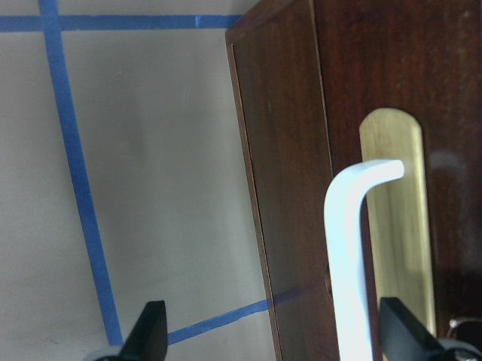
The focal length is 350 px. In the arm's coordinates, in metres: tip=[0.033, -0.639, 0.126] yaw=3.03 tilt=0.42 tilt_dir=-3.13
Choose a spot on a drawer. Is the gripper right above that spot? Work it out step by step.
Drawer: pixel (290, 189)
Spot straight below the gripper: (194, 246)
Offset right in the picture ≈ 0.047 m
Offset up in the picture ≈ 0.048 m
Picture right, in the arm's axes = (cos(yaw), sin(yaw)) = (cos(3.03), sin(3.03)) = (-0.994, 0.111)
Picture up, in the arm's axes = (-sin(yaw), cos(yaw)) = (-0.111, -0.994)
Move = offset right · picture right + offset up · picture up = 0.047 · (-0.994, 0.111) + 0.048 · (-0.111, -0.994) = (-0.052, -0.042) m
Goal = tip + move = (0.033, -0.639) + (-0.052, -0.042) = (-0.019, -0.681) m
Length of the move = √((-0.052)² + (-0.042)²) = 0.067 m
Lined up (within 0.02 m)? 0.067 ≥ 0.02, so no
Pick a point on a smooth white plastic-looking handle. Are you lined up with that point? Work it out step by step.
Smooth white plastic-looking handle: pixel (348, 256)
Spot straight below the gripper: (194, 246)
Offset right in the picture ≈ 0.016 m
Offset up in the picture ≈ 0.030 m, ignoring height (the point only appears below the landing spot because of the viewpoint)
Picture right, in the arm's axes = (cos(yaw), sin(yaw)) = (cos(3.03), sin(3.03)) = (-0.994, 0.111)
Picture up, in the arm's axes = (-sin(yaw), cos(yaw)) = (-0.111, -0.994)
Move = offset right · picture right + offset up · picture up = 0.016 · (-0.994, 0.111) + 0.030 · (-0.111, -0.994) = (-0.019, -0.028) m
Goal = tip + move = (0.033, -0.639) + (-0.019, -0.028) = (0.014, -0.667) m
Length of the move = √((-0.019)² + (-0.028)²) = 0.034 m
Lined up (within 0.02 m)? 0.034 ≥ 0.02, so no
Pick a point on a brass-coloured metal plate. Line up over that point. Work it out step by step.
Brass-coloured metal plate: pixel (399, 249)
Spot straight below the gripper: (194, 246)
Offset right in the picture ≈ 0.044 m
Offset up in the picture ≈ 0.029 m
Picture right, in the arm's axes = (cos(yaw), sin(yaw)) = (cos(3.03), sin(3.03)) = (-0.994, 0.111)
Picture up, in the arm's axes = (-sin(yaw), cos(yaw)) = (-0.111, -0.994)
Move = offset right · picture right + offset up · picture up = 0.044 · (-0.994, 0.111) + 0.029 · (-0.111, -0.994) = (-0.047, -0.024) m
Goal = tip + move = (0.033, -0.639) + (-0.047, -0.024) = (-0.014, -0.663) m
Length of the move = √((-0.047)² + (-0.024)²) = 0.053 m
Lined up already (within 0.02 m)? 0.053 ≥ 0.02, so no
